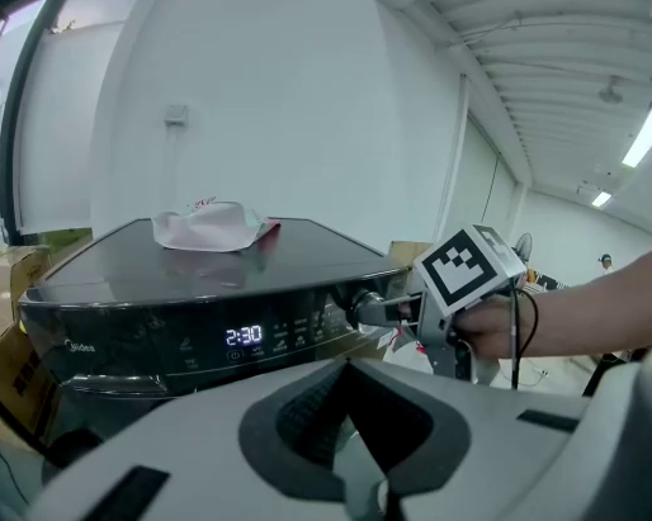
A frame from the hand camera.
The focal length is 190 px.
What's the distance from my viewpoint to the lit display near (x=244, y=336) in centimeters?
19.5 cm
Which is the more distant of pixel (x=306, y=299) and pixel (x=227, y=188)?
pixel (x=227, y=188)
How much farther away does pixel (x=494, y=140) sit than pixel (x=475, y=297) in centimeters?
181.9 cm
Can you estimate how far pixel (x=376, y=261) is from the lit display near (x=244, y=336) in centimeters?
24.6 cm
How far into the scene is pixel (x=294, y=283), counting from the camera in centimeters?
22.5 cm
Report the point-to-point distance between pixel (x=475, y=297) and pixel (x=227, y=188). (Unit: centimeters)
91.3 cm
